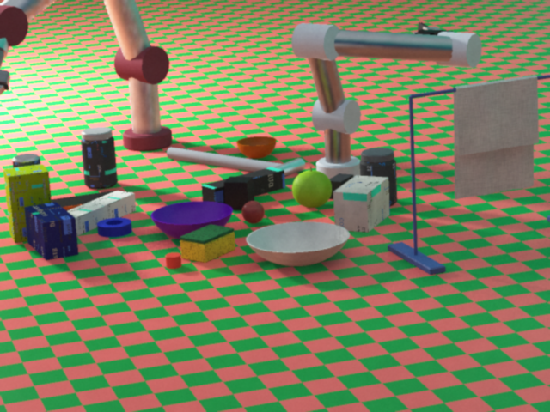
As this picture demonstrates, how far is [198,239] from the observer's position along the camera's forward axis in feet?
9.633

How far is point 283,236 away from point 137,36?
0.870 meters

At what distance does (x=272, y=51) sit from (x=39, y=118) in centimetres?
92.2

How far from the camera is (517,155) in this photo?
2.922 m

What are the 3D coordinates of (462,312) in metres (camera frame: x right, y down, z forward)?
(0.294, 0.167, 2.624)

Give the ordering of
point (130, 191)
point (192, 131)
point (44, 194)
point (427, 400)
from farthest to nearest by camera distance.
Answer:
point (192, 131)
point (130, 191)
point (44, 194)
point (427, 400)

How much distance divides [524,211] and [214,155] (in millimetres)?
750

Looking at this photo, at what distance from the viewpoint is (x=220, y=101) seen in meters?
4.205

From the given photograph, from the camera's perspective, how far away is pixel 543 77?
9.490 feet

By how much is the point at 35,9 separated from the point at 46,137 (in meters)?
0.472

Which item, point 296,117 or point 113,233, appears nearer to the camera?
point 113,233

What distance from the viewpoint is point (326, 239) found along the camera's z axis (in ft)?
9.765

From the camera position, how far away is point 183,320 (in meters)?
2.659

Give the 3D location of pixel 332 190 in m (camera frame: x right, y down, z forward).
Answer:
(0.112, -0.031, 3.283)

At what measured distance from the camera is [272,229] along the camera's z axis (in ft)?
9.824

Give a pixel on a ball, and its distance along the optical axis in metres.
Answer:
(253, 212), 3.133 metres

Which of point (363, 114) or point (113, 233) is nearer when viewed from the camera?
point (113, 233)

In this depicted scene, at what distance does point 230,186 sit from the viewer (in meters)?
3.238

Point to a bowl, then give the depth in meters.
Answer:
(298,242), 2.990 meters
